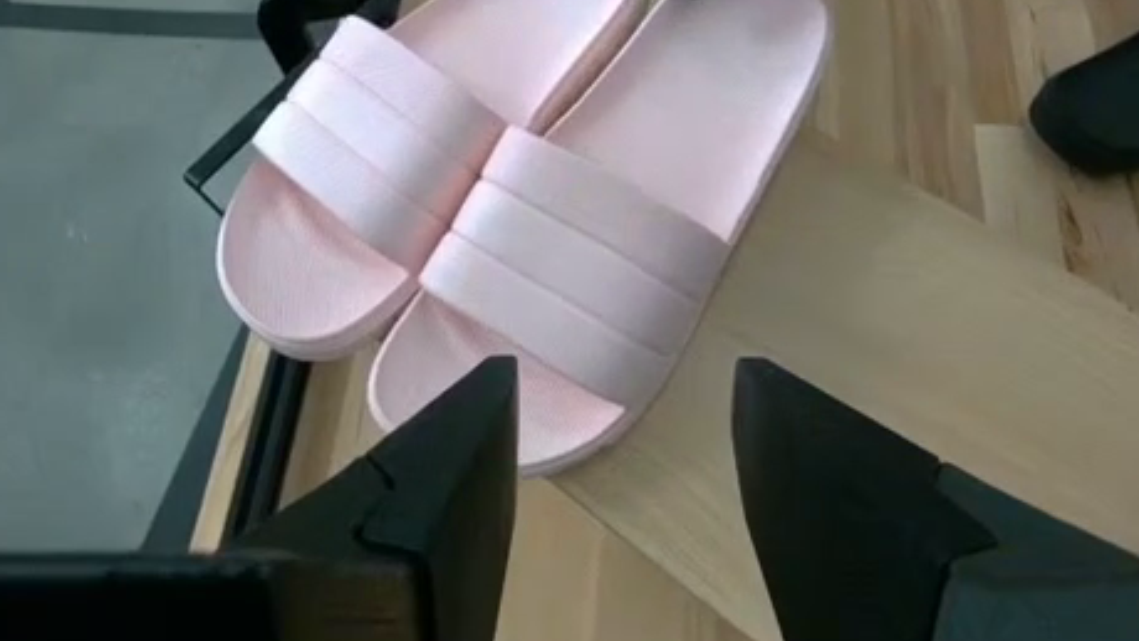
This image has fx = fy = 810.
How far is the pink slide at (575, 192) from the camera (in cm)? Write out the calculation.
Physical size ≈ 9.3 cm
Edge pixels: (495, 150), (718, 269)
Size in the image = √((718 − 495)² + (269 − 150)²) = 253 px
Depth = focal length × physical size ÷ size in the image = 810 × 9.3 ÷ 253 = 29.8 cm
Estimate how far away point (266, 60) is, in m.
1.721
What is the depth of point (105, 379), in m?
1.417
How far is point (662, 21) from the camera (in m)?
0.358
